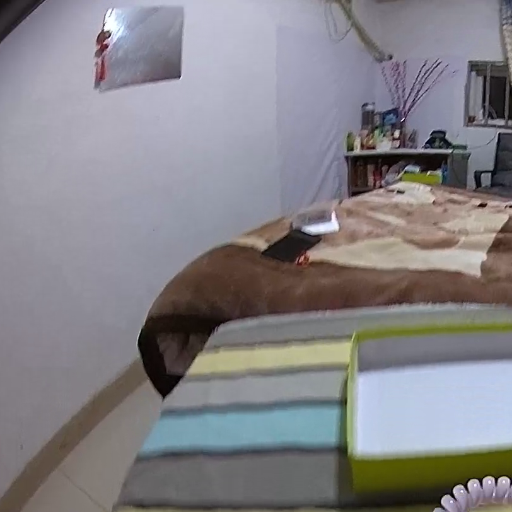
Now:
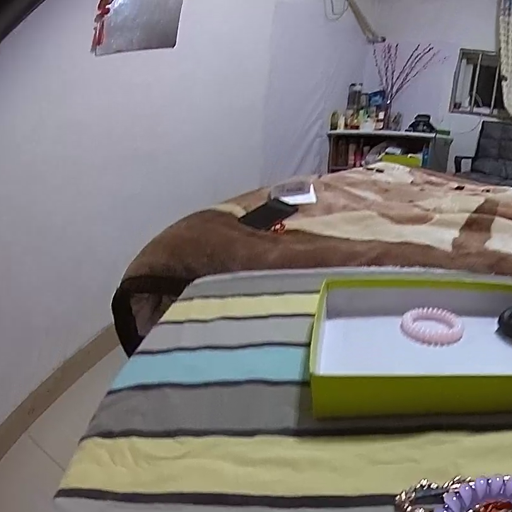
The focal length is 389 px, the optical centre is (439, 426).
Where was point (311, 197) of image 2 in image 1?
[334, 225]
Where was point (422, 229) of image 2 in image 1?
[449, 253]
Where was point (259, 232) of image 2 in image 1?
[283, 265]
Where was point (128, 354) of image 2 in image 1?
[160, 395]
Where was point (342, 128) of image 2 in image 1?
[358, 149]
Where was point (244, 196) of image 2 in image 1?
[266, 227]
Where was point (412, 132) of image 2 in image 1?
[429, 148]
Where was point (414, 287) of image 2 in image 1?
[448, 333]
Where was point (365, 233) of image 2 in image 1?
[391, 261]
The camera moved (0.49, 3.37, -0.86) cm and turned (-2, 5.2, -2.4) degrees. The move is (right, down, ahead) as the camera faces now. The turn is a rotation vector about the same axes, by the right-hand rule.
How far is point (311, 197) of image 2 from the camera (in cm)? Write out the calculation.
Same point in image 1: (334, 225)
Lens distortion: too large to triangulate
Depth: about 82.8 cm
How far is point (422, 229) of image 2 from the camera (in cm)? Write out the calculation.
Same point in image 1: (449, 253)
Lens distortion: too large to triangulate
Depth: about 77.6 cm
